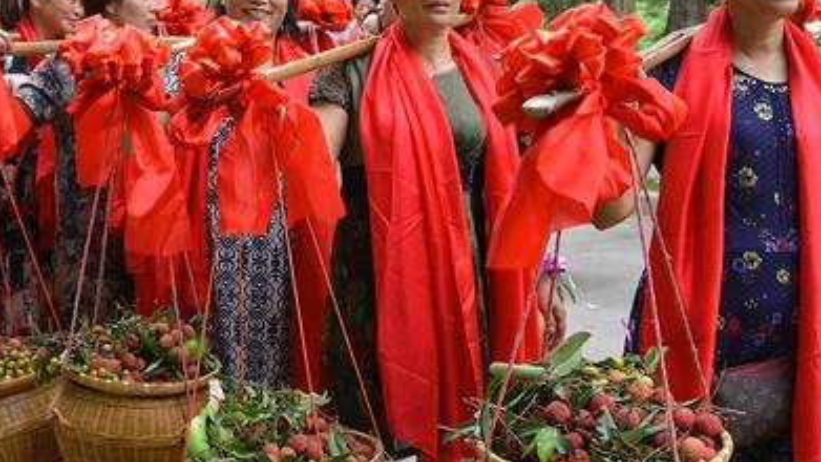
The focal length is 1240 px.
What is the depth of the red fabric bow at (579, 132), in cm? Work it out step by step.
Opposite edges: (636, 17), (491, 267)
Real size ≈ 41.9 cm
Size in the image = √((636 − 491)² + (267 − 17)²) = 289 px
Depth = focal length × real size ÷ size in the image = 1240 × 41.9 ÷ 289 = 179.8 cm
